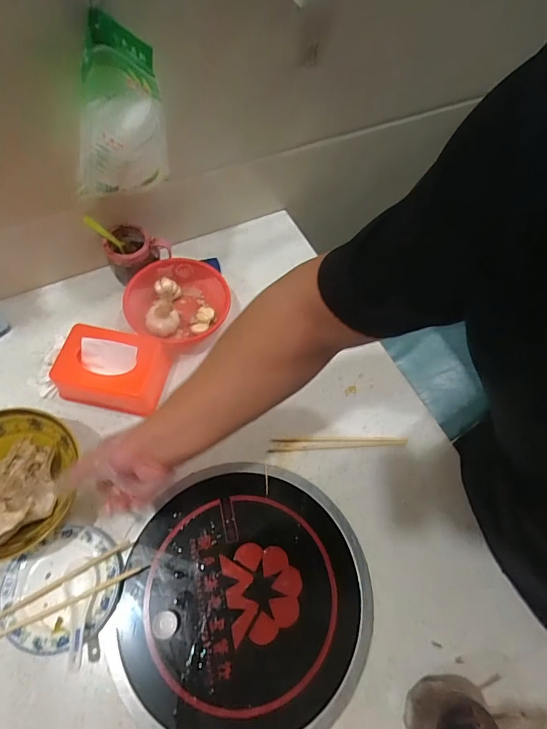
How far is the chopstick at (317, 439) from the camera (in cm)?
69.7
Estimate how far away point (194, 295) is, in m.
0.750
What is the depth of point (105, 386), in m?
0.643
